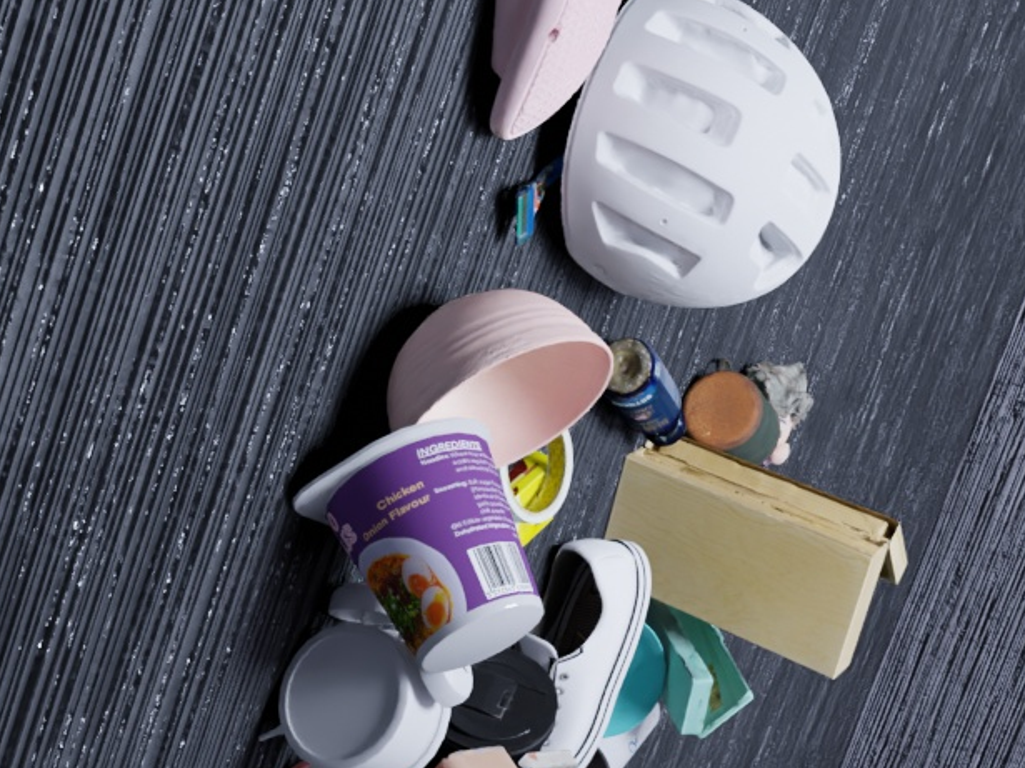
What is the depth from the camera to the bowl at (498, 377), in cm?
98.2
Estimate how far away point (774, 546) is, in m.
1.345
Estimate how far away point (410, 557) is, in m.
0.878
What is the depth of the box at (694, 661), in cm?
148.1
